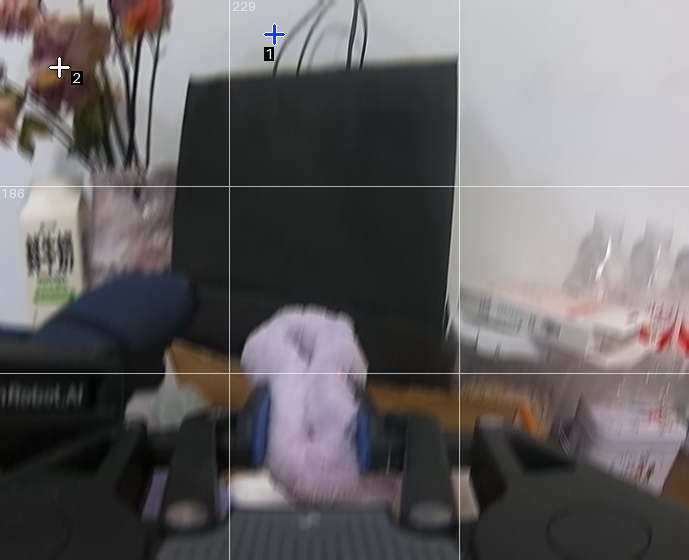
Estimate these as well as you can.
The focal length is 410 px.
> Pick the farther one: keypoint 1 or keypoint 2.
keypoint 1
